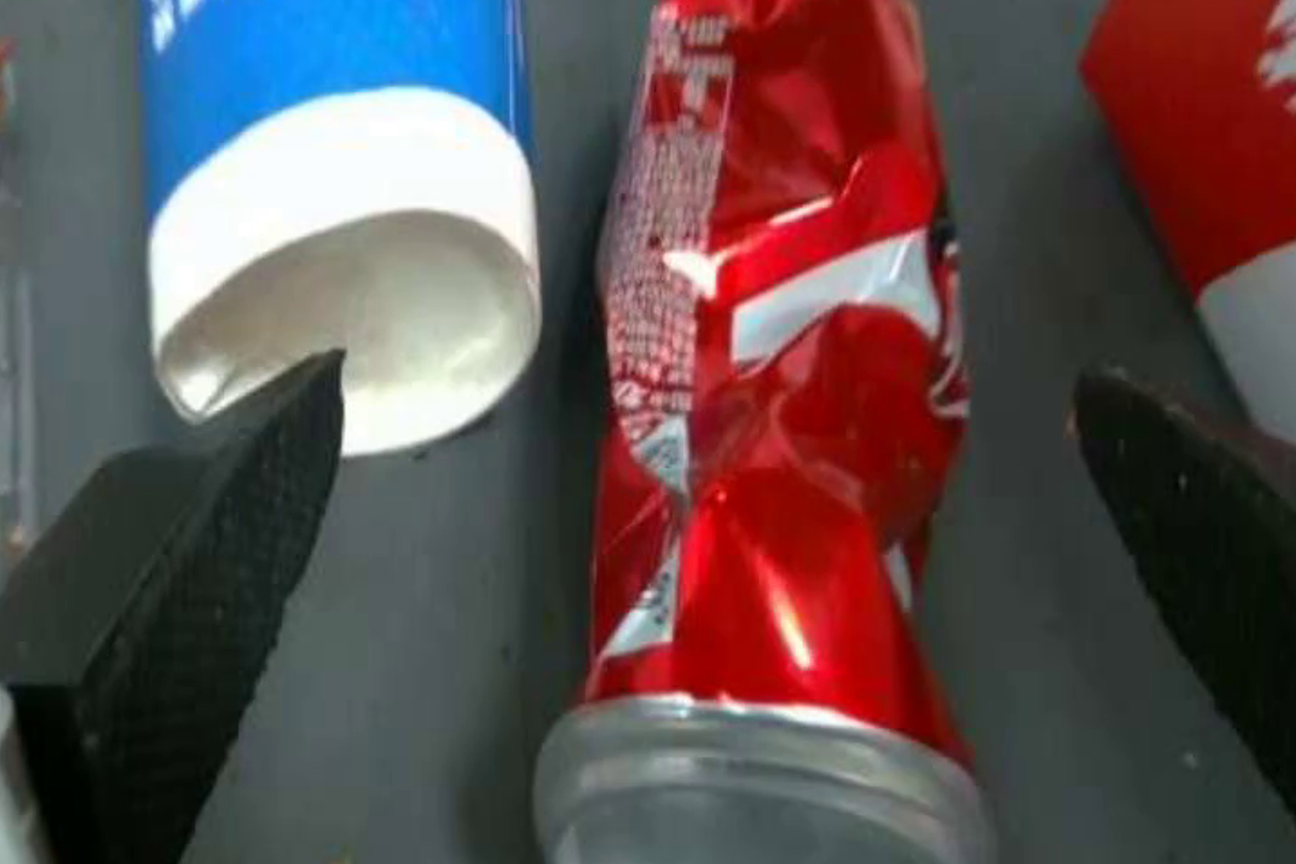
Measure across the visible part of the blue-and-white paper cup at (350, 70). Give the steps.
Real size ≈ 6.2 cm
Endpoints: (141, 71), (526, 70)
Size in the image = sqrt((526 - 141)^2 + (71 - 70)^2) = 385 px
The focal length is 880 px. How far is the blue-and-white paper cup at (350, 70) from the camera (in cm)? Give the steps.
Distance from the camera = focal length * real size / size in the image = 880 * 6.2 / 385 = 14.2 cm
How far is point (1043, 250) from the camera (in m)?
0.205
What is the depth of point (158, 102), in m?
0.139
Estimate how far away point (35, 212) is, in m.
0.184
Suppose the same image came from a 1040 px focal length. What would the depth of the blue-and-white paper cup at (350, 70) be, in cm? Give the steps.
Distance from the camera = focal length * real size / size in the image = 1040 * 6.2 / 385 = 16.7 cm
